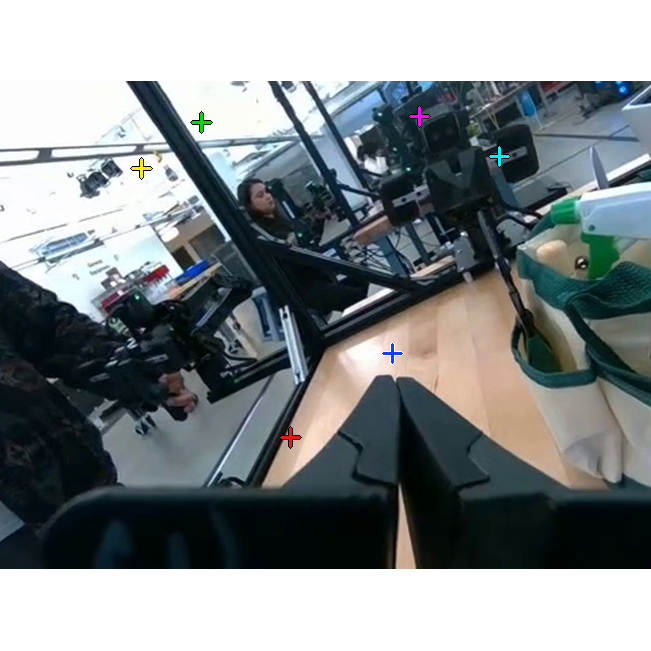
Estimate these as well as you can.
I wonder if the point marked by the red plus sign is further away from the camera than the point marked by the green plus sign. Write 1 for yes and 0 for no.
0
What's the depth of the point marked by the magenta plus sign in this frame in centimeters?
The camera is 53.8cm from the point marked by the magenta plus sign.
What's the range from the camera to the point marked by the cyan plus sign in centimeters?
Estimated at 51.4cm.
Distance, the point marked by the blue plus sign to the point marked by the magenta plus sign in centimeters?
They're about 32.0cm apart.
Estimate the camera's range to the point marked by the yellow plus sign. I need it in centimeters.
486.2cm from the camera.
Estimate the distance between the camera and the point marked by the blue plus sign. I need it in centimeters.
Estimated at 64.4cm.
